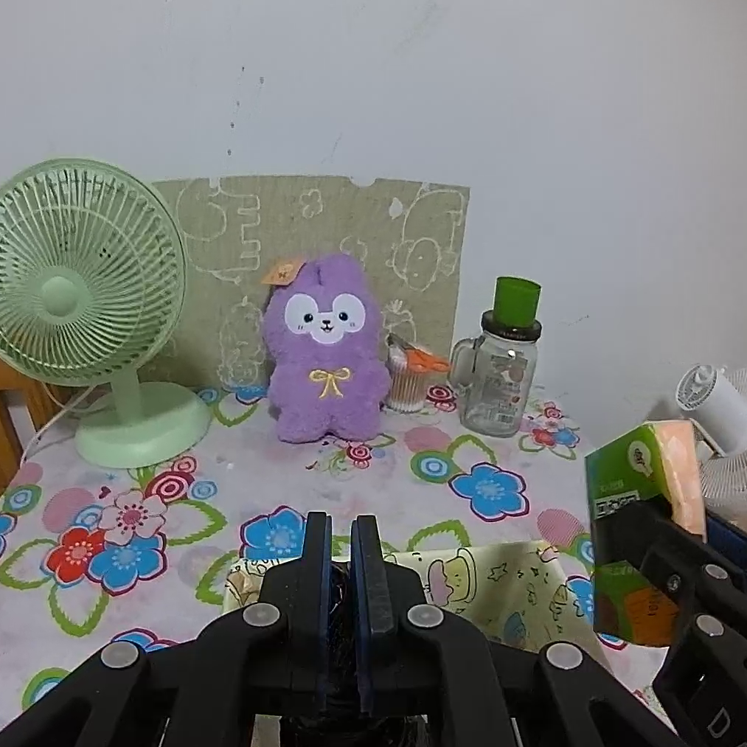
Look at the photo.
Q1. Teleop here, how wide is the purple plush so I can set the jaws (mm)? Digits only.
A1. 122

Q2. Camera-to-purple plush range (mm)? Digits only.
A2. 494

